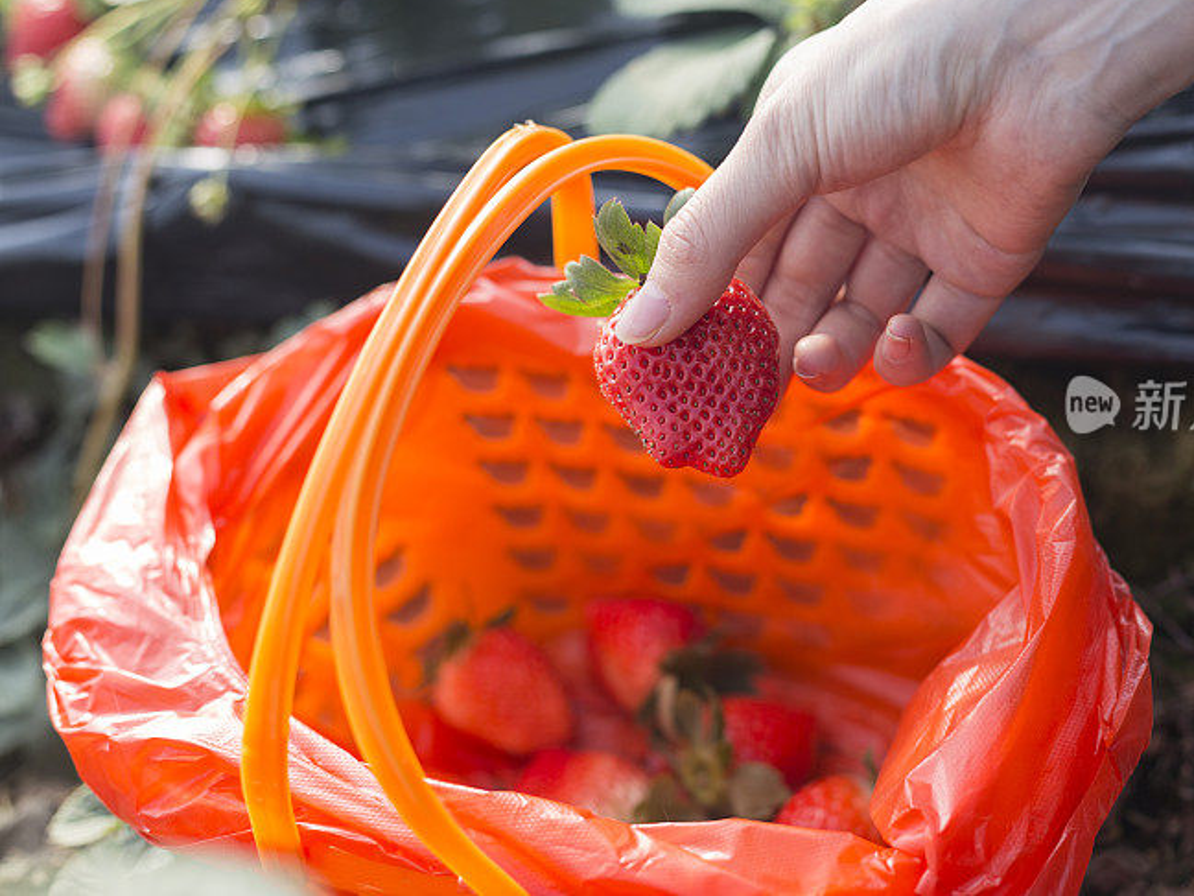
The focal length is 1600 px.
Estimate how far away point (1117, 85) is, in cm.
38.1
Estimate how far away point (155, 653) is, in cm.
38.2
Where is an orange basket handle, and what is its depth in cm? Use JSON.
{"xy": [363, 478], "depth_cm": 31.8}
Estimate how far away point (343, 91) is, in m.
0.668
